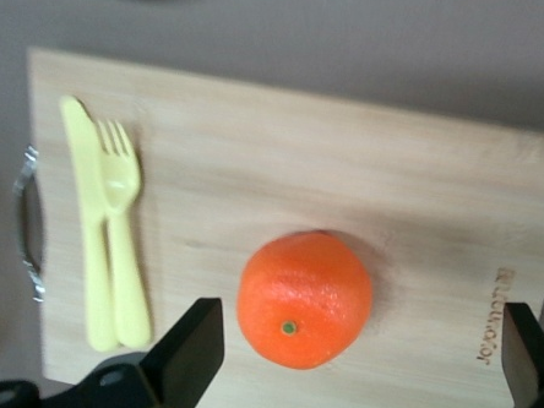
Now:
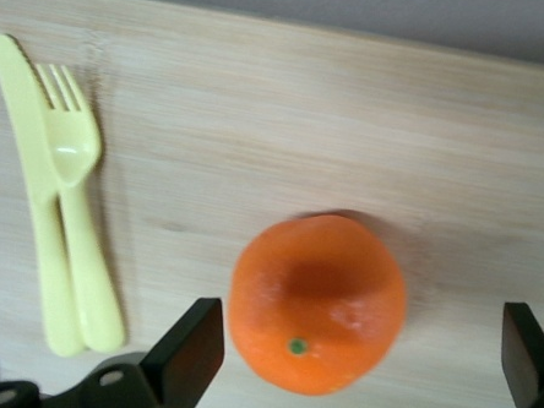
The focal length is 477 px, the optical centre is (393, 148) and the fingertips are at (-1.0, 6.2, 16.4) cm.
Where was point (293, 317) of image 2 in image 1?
[286, 306]
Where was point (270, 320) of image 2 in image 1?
[269, 308]
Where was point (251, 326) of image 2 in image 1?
[255, 313]
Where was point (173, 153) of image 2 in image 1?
[196, 187]
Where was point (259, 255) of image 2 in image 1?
[261, 261]
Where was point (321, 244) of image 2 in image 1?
[308, 253]
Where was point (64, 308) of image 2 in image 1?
[104, 311]
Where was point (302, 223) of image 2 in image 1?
[293, 239]
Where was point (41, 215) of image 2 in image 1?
[91, 235]
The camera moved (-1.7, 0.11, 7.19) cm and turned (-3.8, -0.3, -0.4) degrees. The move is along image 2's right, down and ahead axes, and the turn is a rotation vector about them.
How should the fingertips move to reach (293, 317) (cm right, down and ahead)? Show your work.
Same point in image 1: (286, 306)
Lens distortion: small
With the camera's turn undone = (286, 306) rotated by (3.8, 0.3, 0.4) degrees = (290, 271)
Disparity in y = 271 - 317 = -46 px
Pixels from centre = 271 - 148 = 123 px
Depth = (focal length * move down - pixels from centre * move ahead) / disparity = (477 * 0.11 - 123 * 7.19) / (-46) = (52.47 - 884.37) / (-46) = -831.9 / (-46) = 18.1 cm
Right of the camera = (x - centre x) * depth / focal length = (293 - 393) * 18.1 / 477 = -3.8 cm
Down from the camera = (y - centre y) * depth / focal length = (317 - 148) * 18.1 / 477 = 6.4 cm
From the fingertips = (right, down, depth) - fingertips = (-3.8, 6.4, 18.1) - (-1.0, 6.2, 16.4) = (-2.8, 0.2, 1.7) cm
If I closed now, would that point be between the fingertips? no
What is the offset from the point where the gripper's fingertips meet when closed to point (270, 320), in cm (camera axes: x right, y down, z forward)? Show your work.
Same point in image 1: (269, 308)
Lens distortion: small
With the camera's turn undone = (269, 308) rotated by (3.8, 0.3, 0.4) degrees = (273, 272)
Disparity in y = 272 - 320 = -48 px
Pixels from centre = 272 - 148 = 124 px
Depth = (focal length * move down - pixels from centre * move ahead) / disparity = (477 * 0.11 - 124 * 7.19) / (-48) = (52.47 - 891.56) / (-48) = -839.09 / (-48) = 17.5 cm
Right of the camera = (x - centre x) * depth / focal length = (270 - 393) * 17.5 / 477 = -4.5 cm
Down from the camera = (y - centre y) * depth / focal length = (320 - 148) * 17.5 / 477 = 6.3 cm
From the fingertips = (right, down, depth) - fingertips = (-4.5, 6.3, 17.5) - (-1.0, 6.2, 16.4) = (-3.5, 0.1, 1.1) cm
If I closed now, would that point be between the fingertips? maybe
